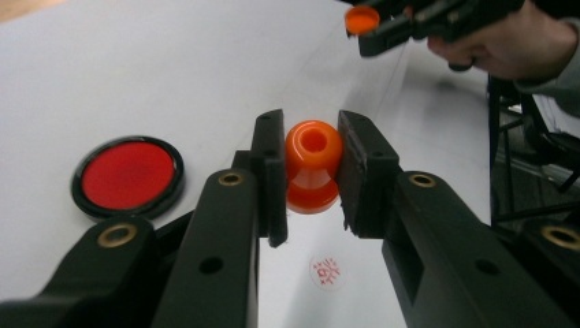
Of the orange stamp at (312, 166) and the white paper sheet at (301, 287), nearest the camera position is the orange stamp.
Looking at the round red imprint at (327, 271) and the point at (74, 145), the one further back is the point at (74, 145).
Given the point at (112, 96) and the point at (370, 101), the farther one from the lens is the point at (370, 101).
The point at (484, 163) and the white paper sheet at (301, 287) are 8.0 in apart.
The camera's distance to the point at (386, 116) comes out to 11.3 in.
Of the two, the point at (82, 175) and the point at (484, 163), the farther is the point at (484, 163).
From the viewpoint of this photo, the point at (446, 38) is 8.9 in away.
